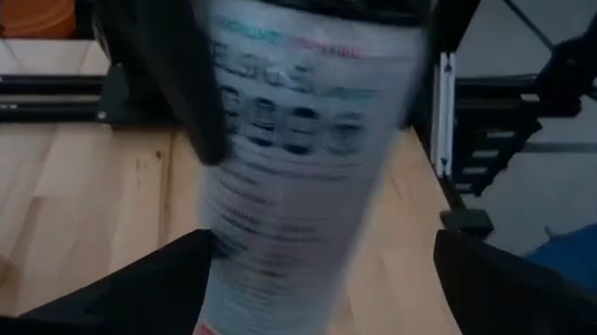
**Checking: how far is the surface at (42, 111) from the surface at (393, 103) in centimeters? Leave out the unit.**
51

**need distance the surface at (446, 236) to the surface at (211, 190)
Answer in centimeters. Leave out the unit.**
7

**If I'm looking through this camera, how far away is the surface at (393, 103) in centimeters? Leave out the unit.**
10

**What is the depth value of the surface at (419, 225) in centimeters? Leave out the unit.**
43

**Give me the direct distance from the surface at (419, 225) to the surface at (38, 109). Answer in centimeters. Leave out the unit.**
49

